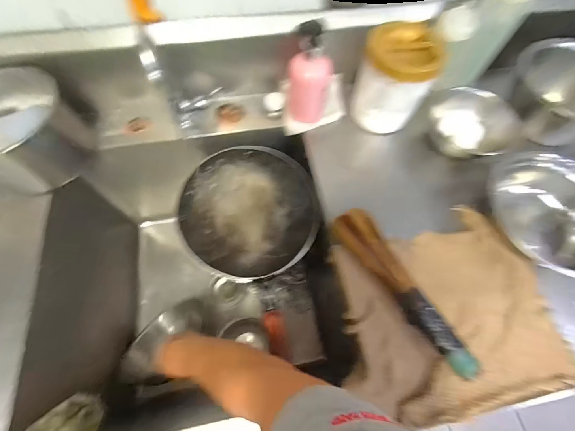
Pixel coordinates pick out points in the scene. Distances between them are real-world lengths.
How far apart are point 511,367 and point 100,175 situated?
0.978 meters

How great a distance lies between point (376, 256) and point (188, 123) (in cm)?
48.2

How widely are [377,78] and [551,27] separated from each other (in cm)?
64.6

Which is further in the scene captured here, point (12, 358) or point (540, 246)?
point (540, 246)

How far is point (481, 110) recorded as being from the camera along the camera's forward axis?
548mm

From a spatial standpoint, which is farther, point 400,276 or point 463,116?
point 463,116

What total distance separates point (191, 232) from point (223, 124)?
25.8 cm

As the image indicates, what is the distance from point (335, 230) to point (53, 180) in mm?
543

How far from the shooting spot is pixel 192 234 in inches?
21.90

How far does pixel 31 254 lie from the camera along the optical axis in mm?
459

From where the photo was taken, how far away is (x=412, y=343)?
411 mm

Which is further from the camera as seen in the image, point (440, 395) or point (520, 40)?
point (520, 40)

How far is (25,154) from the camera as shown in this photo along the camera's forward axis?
1.456ft

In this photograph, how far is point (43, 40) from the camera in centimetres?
45.9

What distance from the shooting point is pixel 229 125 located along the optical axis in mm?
623

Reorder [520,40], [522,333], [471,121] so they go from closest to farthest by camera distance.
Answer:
[522,333] < [471,121] < [520,40]

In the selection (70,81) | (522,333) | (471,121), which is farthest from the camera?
(471,121)

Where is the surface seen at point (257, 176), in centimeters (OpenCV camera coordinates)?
(-6.8, -8.9, 62.1)

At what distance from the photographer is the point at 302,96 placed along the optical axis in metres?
0.561

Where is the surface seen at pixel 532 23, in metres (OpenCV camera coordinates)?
(0.696, -0.545, 0.768)

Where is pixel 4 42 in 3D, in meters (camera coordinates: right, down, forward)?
(-0.465, -0.285, 0.444)

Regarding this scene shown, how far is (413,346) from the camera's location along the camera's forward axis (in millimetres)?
409

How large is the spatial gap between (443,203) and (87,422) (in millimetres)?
770
